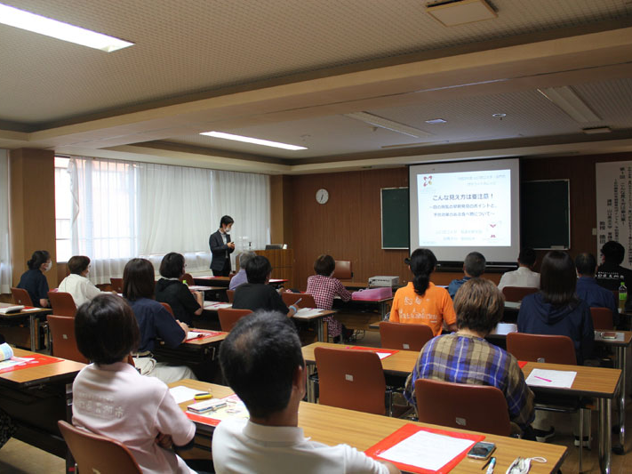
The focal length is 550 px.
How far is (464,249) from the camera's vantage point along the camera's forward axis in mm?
9561

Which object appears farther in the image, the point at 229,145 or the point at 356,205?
the point at 356,205

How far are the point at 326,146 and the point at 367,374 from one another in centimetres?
690

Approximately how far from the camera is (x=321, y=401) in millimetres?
3077

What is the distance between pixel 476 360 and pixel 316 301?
3.41 metres

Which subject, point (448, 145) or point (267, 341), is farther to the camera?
point (448, 145)

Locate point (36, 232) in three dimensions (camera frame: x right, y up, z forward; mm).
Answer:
(-3812, 60, 7381)

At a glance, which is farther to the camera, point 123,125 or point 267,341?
point 123,125

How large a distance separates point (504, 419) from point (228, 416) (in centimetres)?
104

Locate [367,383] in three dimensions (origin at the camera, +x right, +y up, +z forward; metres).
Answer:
(0.27, -0.76, 2.85)

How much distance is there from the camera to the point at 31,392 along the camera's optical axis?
2.83 meters

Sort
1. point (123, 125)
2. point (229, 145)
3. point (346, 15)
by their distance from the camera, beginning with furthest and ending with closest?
point (229, 145) → point (123, 125) → point (346, 15)

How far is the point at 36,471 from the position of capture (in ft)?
10.9

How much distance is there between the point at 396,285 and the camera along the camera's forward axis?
728 cm

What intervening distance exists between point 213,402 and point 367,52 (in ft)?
10.1

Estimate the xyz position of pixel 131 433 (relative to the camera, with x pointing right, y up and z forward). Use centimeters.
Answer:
(-59, -63, 173)

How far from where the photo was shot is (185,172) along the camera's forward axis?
32.5 feet

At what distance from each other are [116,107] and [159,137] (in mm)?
847

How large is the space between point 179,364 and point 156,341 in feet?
0.78

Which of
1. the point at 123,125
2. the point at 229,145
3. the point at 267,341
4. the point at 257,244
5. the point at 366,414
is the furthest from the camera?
the point at 257,244

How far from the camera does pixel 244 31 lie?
3764 mm

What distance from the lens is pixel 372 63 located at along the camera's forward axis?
4.50 metres

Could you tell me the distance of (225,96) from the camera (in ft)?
17.1
